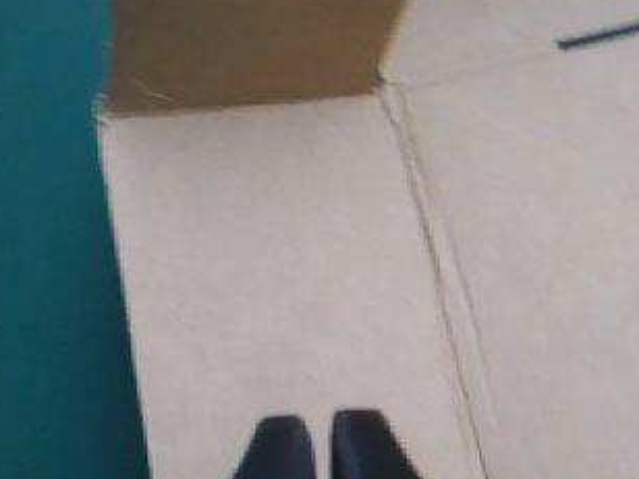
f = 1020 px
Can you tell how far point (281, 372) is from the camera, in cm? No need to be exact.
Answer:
32 centimetres.
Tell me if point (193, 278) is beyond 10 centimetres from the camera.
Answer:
Yes.
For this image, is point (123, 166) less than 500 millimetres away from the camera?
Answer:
Yes.
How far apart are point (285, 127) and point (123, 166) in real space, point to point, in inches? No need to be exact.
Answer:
2 inches.
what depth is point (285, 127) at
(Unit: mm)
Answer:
339 millimetres.
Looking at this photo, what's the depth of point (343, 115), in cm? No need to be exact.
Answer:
34 centimetres.
